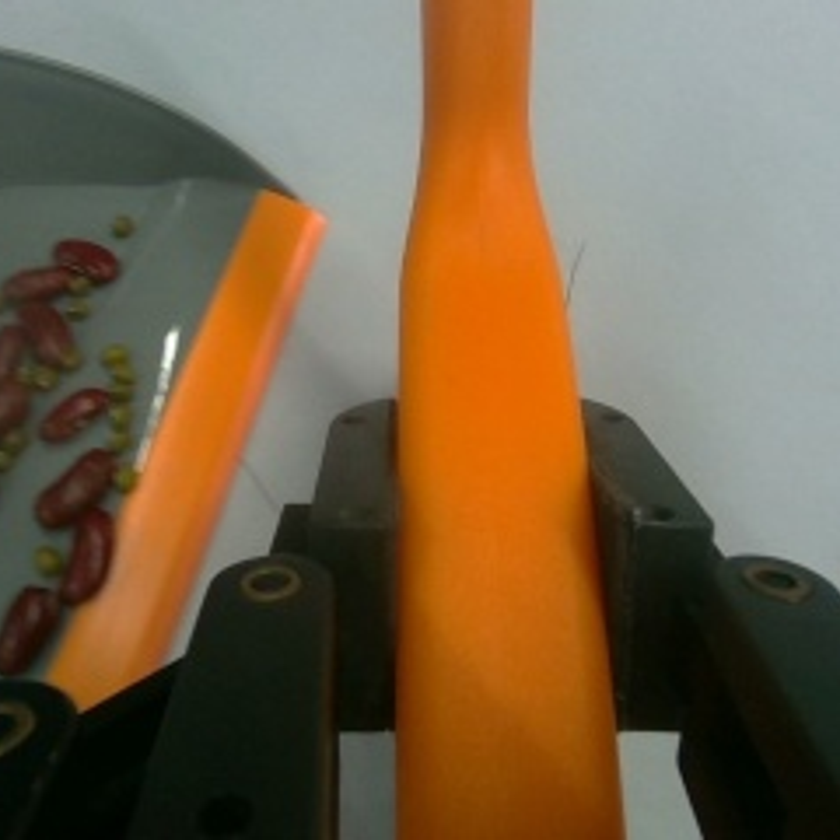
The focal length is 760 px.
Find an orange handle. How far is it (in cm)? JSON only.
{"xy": [505, 726], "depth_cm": 7.2}
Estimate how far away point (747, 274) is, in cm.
18.9
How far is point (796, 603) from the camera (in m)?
0.07
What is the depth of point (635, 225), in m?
0.19
